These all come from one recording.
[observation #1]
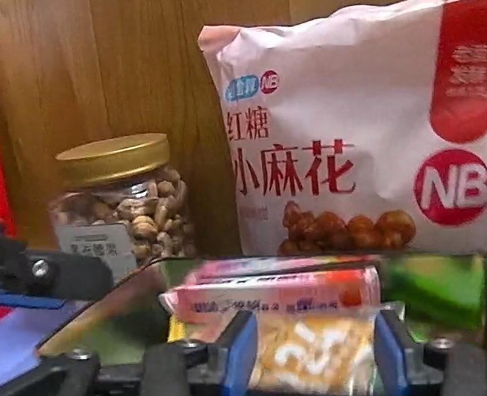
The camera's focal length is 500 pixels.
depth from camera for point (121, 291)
Measured from the camera, point (121, 291) is 28.2 cm away.
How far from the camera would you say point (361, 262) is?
From the viewpoint of this photo, point (361, 262) is 26.8 cm away.
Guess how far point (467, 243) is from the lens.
Seen from the camera, point (467, 243) lies at a depth of 24.8 cm.
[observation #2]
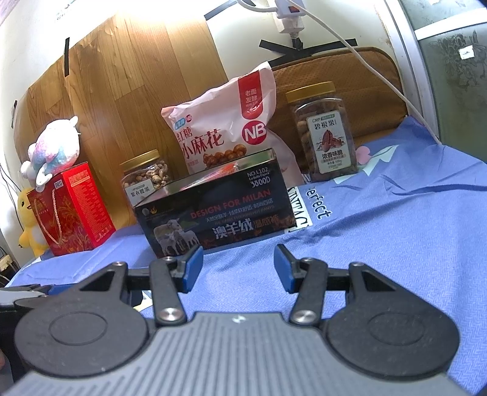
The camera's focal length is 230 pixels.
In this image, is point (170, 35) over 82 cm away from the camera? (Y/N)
N.
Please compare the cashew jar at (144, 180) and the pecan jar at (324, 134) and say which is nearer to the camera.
Of the two, the cashew jar at (144, 180) and the pecan jar at (324, 134), the one nearest the camera is the pecan jar.
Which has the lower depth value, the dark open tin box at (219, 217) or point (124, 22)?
In this photo, of the dark open tin box at (219, 217) and point (124, 22), the one closer to the camera is the dark open tin box at (219, 217).
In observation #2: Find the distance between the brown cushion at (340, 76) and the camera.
The estimated depth of the brown cushion at (340, 76) from the camera is 38.6 cm.
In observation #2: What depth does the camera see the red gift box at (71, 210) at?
The camera sees the red gift box at (71, 210) at a depth of 40.8 cm.
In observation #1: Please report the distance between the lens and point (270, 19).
The estimated depth of point (270, 19) from the camera is 35.3 cm.
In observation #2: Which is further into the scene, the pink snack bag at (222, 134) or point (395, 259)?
Comparing how far the pink snack bag at (222, 134) and point (395, 259) are from the camera, the farther is the pink snack bag at (222, 134).
